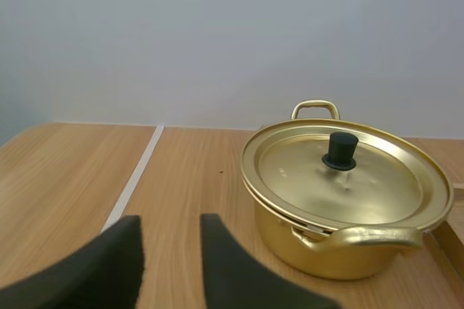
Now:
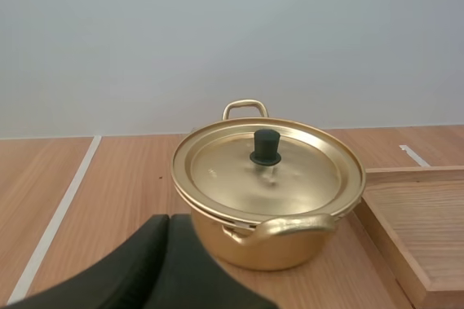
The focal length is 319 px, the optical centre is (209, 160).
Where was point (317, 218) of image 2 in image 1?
[403, 232]
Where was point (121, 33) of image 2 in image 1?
[194, 25]
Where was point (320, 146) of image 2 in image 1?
[399, 155]
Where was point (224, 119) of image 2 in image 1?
[294, 118]
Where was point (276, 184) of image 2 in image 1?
[351, 191]
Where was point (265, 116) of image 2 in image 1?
[337, 118]
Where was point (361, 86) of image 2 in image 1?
[443, 93]
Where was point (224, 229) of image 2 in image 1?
[293, 231]
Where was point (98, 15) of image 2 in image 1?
[173, 8]
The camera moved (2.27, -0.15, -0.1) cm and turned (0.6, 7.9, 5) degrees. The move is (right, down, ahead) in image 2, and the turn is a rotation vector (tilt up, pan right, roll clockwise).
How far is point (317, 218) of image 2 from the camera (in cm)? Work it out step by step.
Match in image 1: (403, 232)
Lens distortion: small
Without the rotation = (403, 232) rotated by (-0.6, -7.9, -5) degrees = (353, 216)
Disparity in x = 353 - 317 = 36 px
Pixels from centre = 353 - 209 = 144 px
Depth = (focal length · move right - pixels from centre · move ahead) / disparity = (319 · 2.27 - 144 · (-0.1)) / 36 = (724.13 - (-14.4)) / 36 = 738.53 / 36 = 20.5 cm
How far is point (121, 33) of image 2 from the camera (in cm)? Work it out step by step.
Match in image 1: (194, 25)
Lens distortion: small
Without the rotation = (194, 25) rotated by (-0.6, -7.9, -5) degrees = (138, 30)
Disparity in x = 138 - 121 = 17 px
Pixels from centre = 138 - 209 = -71 px
Depth = (focal length · move right - pixels from centre · move ahead) / disparity = (319 · 2.27 - (-71) · (-0.1)) / 17 = (724.13 - 7.1) / 17 = 717.03 / 17 = 42.2 cm
